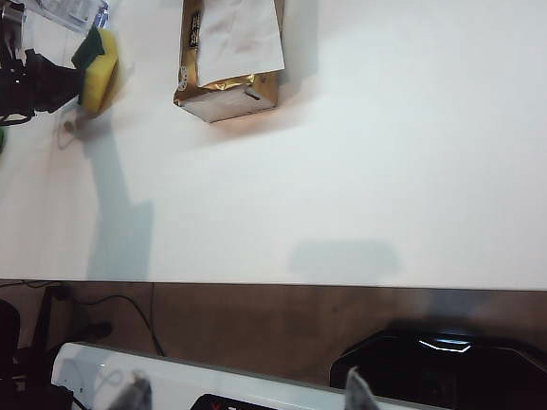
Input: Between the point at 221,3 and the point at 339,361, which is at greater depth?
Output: the point at 339,361
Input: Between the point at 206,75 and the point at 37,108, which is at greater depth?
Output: the point at 37,108
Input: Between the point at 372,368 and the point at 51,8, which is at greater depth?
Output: the point at 372,368
